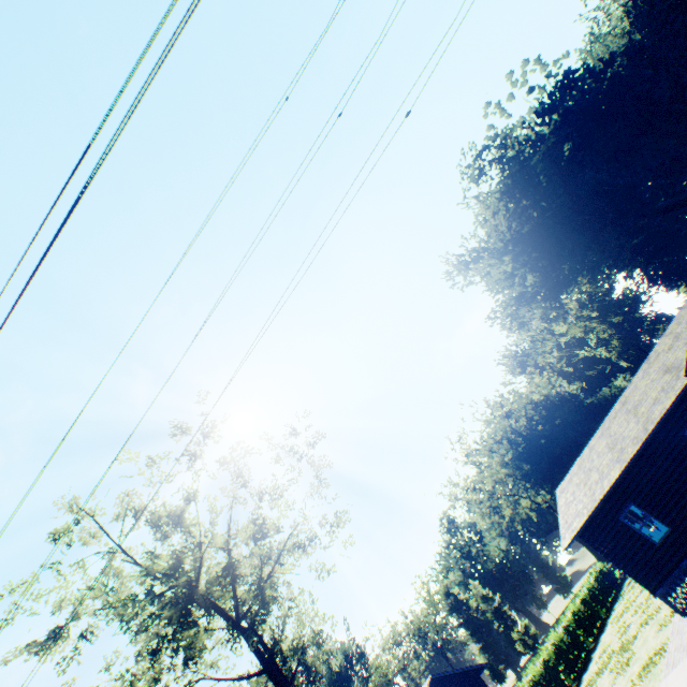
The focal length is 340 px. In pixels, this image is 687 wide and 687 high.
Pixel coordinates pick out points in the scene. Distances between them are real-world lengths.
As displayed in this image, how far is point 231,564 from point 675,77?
167ft

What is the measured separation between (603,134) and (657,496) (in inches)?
1205

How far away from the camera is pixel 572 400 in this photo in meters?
41.8

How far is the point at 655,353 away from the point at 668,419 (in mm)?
5377

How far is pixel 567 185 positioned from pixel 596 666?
39.3 meters

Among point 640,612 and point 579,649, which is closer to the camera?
point 640,612

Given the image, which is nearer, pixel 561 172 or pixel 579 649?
pixel 579 649

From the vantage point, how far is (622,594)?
31312 mm

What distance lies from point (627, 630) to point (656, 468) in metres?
13.9

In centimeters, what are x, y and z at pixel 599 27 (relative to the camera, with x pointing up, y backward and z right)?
(4029, -4378, 3263)

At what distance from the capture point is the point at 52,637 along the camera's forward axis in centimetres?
1644

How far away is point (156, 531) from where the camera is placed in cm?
1816

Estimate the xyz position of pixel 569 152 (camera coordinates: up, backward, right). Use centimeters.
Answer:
(1834, -3306, 2175)

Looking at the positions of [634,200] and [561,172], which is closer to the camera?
[634,200]

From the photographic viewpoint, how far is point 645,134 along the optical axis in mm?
28391

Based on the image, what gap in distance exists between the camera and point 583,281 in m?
42.1

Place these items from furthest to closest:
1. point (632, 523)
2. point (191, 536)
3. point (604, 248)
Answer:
point (604, 248)
point (632, 523)
point (191, 536)

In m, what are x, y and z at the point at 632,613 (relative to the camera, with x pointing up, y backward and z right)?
(-18.19, -23.14, 19.49)

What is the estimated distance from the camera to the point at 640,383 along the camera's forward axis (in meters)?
19.1

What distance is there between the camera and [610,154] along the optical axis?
30.6 metres

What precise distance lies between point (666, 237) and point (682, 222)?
2.18 meters

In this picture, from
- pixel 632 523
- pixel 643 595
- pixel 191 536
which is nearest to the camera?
pixel 191 536

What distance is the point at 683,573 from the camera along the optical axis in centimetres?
1508
